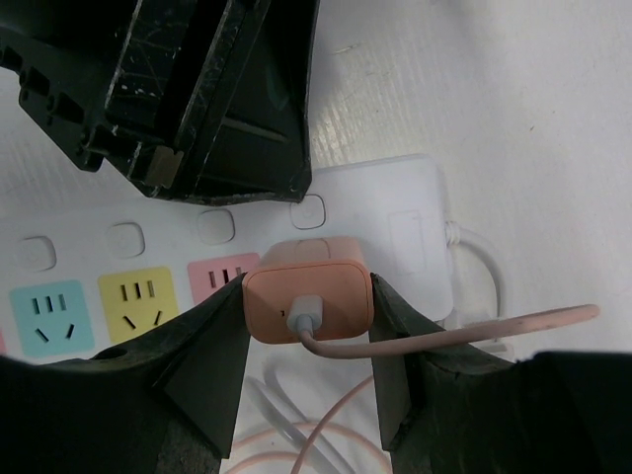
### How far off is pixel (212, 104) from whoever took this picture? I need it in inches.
3.5 in.

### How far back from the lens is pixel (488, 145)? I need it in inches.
7.9 in.

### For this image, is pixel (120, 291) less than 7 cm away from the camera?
No.

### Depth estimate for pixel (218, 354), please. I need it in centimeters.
9.9 cm.

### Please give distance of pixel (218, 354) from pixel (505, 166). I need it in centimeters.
17.2 cm.

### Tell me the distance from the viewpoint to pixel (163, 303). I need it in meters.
0.176 m.

